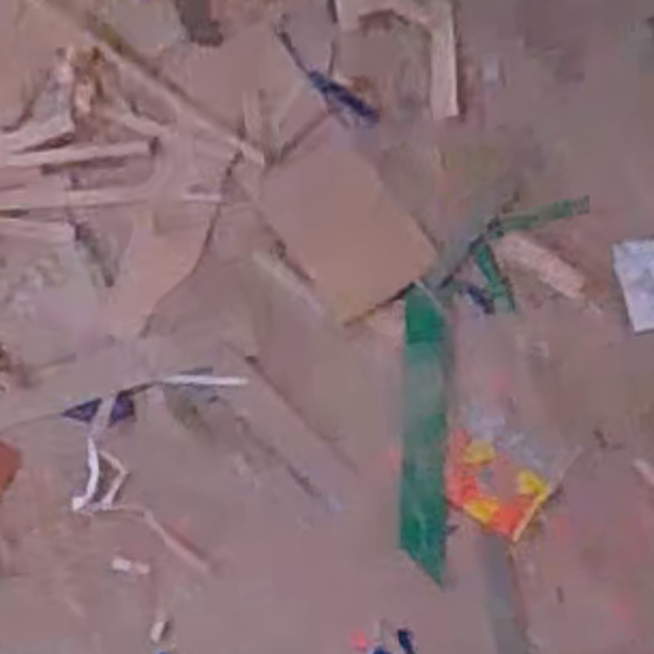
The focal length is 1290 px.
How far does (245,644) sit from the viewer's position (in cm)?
129.8

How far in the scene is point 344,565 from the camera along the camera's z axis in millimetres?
1334

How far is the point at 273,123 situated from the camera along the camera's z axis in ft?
4.899

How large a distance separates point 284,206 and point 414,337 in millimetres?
208

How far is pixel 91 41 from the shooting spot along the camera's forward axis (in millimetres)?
1496

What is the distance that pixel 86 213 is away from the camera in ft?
4.742

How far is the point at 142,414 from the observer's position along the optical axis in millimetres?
1361

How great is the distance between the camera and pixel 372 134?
1488 millimetres

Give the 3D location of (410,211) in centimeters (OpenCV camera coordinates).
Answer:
(9.3, -12.5, 145.7)

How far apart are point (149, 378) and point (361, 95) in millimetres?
408

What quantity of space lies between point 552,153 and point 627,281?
0.224 m

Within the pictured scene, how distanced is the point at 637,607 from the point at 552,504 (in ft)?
0.458

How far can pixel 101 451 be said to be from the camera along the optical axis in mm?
1349

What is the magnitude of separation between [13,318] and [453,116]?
1.761ft

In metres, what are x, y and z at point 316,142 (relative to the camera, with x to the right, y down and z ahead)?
(-0.011, -0.202, 1.484)

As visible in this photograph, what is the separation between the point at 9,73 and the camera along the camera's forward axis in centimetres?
147.0

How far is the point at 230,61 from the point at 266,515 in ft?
1.718

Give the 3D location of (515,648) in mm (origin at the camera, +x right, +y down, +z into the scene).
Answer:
(195, 331, 1295)

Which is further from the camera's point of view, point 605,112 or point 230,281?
point 605,112
